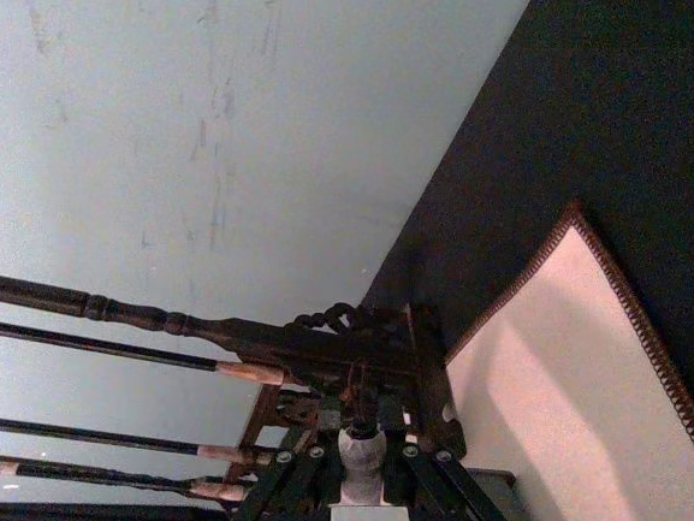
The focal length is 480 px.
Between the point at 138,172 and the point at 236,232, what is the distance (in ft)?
0.315

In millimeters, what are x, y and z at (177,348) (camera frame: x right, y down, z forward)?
(-203, 105, 561)

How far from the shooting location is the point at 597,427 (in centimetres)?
17.5

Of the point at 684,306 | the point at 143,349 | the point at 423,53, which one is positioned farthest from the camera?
the point at 423,53

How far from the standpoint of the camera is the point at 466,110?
0.342 metres

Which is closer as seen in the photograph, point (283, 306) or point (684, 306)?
point (684, 306)

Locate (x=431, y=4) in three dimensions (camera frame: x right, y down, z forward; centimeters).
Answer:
(5.2, -15.8, 29.0)

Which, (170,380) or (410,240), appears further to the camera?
(170,380)

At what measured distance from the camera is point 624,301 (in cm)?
17.3

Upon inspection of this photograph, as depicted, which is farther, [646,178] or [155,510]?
[155,510]

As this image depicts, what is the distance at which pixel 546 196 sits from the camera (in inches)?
9.28

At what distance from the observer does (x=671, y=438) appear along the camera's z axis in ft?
0.486

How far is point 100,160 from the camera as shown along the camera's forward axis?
365 mm

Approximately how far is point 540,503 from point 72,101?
1.216 feet

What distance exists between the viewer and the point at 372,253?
17.67 inches

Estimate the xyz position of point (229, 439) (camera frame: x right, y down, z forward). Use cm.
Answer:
(-19.1, 29.0, 76.0)

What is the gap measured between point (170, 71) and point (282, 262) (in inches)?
7.86

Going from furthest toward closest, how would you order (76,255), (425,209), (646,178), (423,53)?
(76,255) → (425,209) → (423,53) → (646,178)

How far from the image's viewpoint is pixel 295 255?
1.475ft

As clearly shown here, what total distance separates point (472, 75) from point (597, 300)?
0.198 meters

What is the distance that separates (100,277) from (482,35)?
40.2 centimetres

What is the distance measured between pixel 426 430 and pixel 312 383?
0.221 ft

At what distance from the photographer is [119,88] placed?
0.322 metres
